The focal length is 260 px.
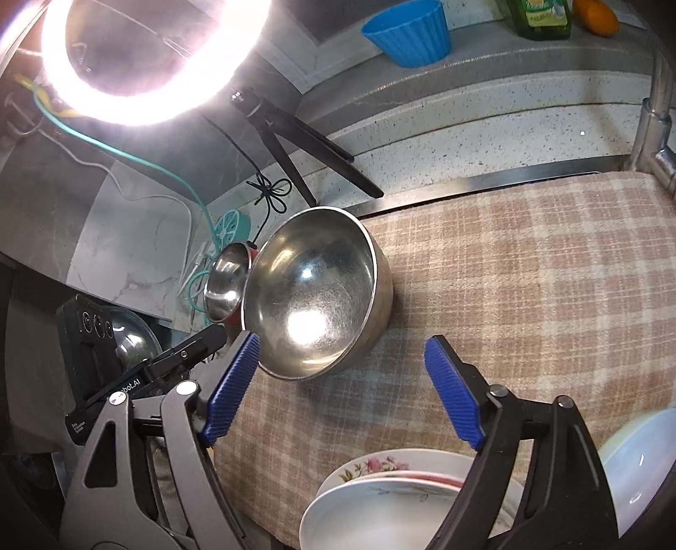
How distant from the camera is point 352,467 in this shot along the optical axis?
165mm

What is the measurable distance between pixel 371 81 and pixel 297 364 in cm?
34.8

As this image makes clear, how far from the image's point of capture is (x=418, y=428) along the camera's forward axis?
17.2cm

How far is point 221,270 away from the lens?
1.120 ft

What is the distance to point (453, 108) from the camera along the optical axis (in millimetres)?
260

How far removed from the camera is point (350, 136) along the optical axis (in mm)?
338

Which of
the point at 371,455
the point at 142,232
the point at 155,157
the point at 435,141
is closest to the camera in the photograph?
the point at 371,455

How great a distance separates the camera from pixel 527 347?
0.15 meters

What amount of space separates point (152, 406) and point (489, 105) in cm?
39.5

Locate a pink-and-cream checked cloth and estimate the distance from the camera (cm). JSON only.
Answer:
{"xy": [528, 296], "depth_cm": 15.7}

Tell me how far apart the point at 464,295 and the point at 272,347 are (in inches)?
6.79

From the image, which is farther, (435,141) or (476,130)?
(435,141)

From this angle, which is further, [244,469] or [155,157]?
[155,157]

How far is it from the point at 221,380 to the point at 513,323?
0.618 ft

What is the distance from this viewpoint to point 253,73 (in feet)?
1.03

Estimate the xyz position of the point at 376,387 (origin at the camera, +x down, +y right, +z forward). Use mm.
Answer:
(103, 32, 206)

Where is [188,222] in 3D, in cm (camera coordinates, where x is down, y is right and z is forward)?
(-10.8, -36.8, 55.0)

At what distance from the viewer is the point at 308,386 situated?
248 millimetres
